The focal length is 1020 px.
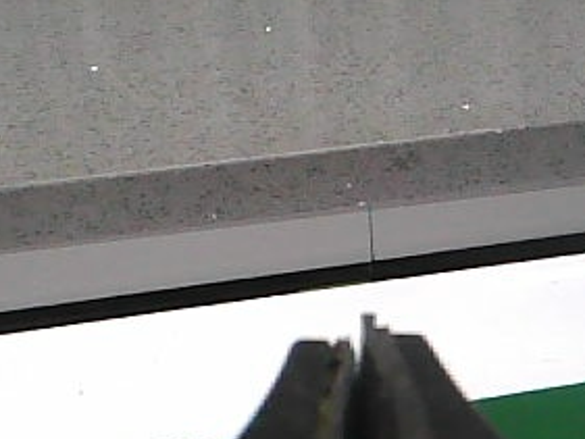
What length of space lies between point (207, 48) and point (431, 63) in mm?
160

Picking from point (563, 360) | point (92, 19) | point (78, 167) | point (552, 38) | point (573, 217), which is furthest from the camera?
point (92, 19)

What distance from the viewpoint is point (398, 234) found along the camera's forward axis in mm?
612

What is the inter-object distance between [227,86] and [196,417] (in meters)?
0.22

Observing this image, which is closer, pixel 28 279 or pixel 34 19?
pixel 28 279

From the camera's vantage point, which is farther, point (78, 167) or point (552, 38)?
point (552, 38)

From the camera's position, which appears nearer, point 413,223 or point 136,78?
point 413,223

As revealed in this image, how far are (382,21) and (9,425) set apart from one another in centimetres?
37.0

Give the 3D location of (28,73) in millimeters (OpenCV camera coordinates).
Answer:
(-177, -98, 696)

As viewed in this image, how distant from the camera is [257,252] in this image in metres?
0.61

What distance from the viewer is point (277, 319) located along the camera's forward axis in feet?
1.96

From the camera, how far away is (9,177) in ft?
1.88

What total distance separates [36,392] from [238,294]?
12.9 cm

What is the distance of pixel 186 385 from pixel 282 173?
126 millimetres

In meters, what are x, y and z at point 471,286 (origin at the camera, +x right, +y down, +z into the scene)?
(0.107, 0.040, 0.605)

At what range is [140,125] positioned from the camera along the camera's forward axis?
0.61 meters

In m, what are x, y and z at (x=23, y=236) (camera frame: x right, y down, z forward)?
(-0.150, 0.009, 0.583)

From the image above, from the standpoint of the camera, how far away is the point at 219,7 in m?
0.78

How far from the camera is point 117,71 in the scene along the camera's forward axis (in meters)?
0.69

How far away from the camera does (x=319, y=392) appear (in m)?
0.10

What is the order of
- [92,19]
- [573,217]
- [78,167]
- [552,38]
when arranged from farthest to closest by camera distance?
[92,19]
[552,38]
[573,217]
[78,167]

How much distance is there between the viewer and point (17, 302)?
616 mm

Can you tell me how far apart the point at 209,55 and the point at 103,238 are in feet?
0.56
